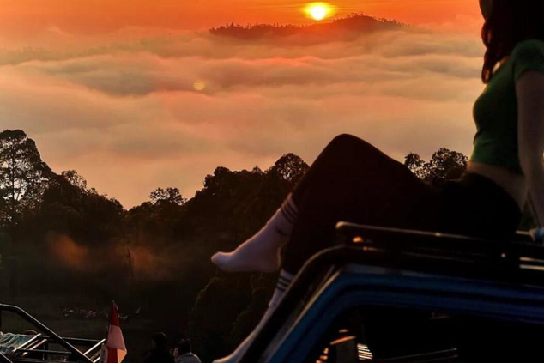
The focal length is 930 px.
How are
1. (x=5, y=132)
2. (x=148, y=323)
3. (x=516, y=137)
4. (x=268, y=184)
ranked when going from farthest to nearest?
(x=5, y=132), (x=148, y=323), (x=268, y=184), (x=516, y=137)

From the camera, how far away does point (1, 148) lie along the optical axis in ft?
155

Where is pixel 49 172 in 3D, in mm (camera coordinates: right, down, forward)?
(-11726, -452, 48960)

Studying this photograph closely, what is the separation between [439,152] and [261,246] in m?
24.8

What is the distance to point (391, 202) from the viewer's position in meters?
2.97

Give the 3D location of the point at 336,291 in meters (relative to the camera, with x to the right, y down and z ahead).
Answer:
(0.15, 0.26, 2.17)

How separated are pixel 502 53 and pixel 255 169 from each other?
112ft

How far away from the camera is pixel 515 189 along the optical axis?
3.08m

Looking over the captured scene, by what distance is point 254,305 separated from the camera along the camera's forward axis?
69.9 feet

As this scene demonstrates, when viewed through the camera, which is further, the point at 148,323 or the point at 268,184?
the point at 148,323

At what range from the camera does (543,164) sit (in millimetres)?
2752

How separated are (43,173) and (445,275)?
4809cm

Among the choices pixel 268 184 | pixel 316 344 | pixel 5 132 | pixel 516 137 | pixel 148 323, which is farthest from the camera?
pixel 5 132

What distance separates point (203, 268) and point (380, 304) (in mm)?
36855

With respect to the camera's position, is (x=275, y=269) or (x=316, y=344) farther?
(x=275, y=269)

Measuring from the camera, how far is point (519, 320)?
2.23 metres

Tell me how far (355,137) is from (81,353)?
5546 millimetres

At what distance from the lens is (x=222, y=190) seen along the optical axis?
39.1 m

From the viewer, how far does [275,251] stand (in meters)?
3.16

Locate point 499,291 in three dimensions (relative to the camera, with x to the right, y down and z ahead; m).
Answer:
(0.54, 0.26, 2.20)

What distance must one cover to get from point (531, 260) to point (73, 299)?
4295cm

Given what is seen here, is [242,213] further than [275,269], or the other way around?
[242,213]

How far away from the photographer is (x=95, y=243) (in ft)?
145
